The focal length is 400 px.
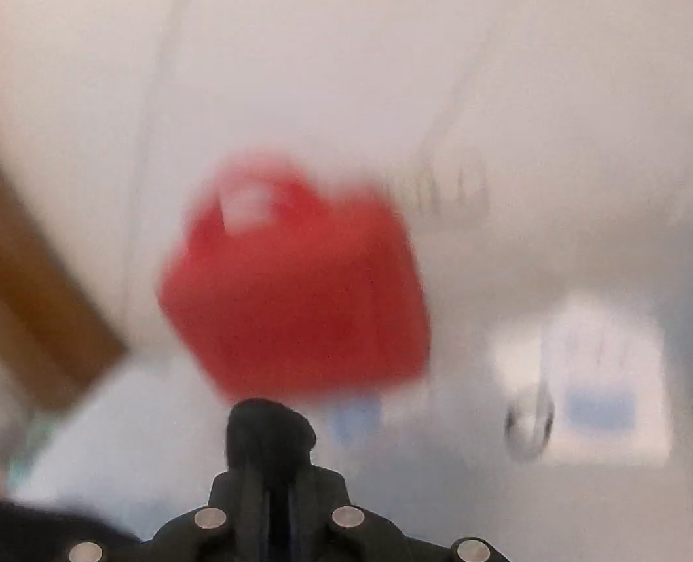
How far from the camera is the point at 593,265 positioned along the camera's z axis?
62.8 centimetres

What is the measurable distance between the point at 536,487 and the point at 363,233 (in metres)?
0.30

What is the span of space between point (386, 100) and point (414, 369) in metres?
0.37

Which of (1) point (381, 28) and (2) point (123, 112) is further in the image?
(2) point (123, 112)

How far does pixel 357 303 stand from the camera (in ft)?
1.38

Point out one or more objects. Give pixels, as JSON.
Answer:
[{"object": "dark ring", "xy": [529, 422]}]

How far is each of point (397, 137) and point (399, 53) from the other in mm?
126

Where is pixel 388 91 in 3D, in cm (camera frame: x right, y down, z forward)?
(6.7, -26.7, 52.5)

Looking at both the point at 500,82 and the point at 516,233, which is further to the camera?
the point at 516,233

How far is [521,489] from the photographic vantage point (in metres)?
0.33

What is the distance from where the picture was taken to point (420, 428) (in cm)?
43.1

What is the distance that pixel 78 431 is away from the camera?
0.60m

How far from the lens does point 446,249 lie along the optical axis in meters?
0.66

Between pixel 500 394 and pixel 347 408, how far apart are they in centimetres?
18.9

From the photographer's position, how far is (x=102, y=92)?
0.54m

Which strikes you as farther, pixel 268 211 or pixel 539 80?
pixel 539 80

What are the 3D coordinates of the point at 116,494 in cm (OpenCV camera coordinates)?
(-32.5, 30.5, 45.1)

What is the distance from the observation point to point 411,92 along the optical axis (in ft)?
1.71
